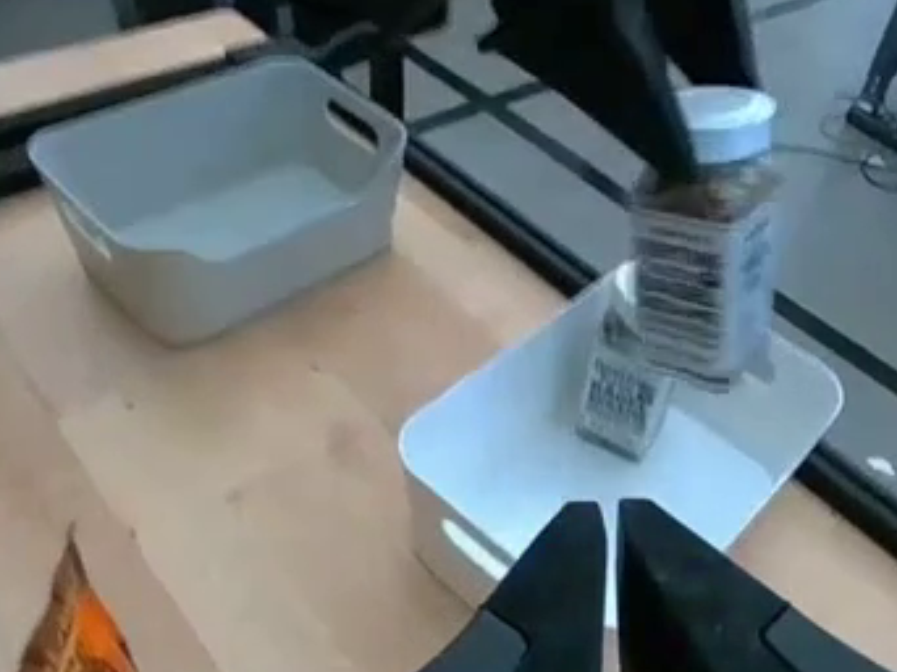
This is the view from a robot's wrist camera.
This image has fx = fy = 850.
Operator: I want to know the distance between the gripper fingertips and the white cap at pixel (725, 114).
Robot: 20.9 cm
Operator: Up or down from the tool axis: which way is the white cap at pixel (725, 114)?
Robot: up
